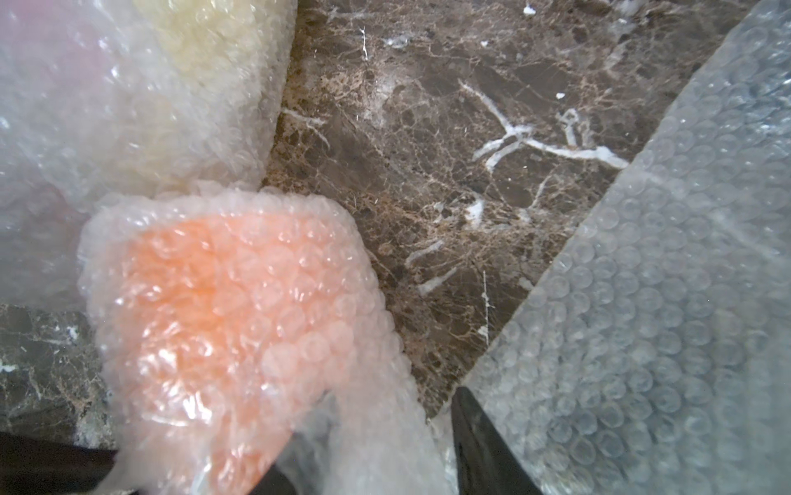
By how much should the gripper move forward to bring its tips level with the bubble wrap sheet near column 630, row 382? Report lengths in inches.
0.8 in
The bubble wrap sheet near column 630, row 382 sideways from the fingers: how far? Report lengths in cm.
Right 10.2 cm
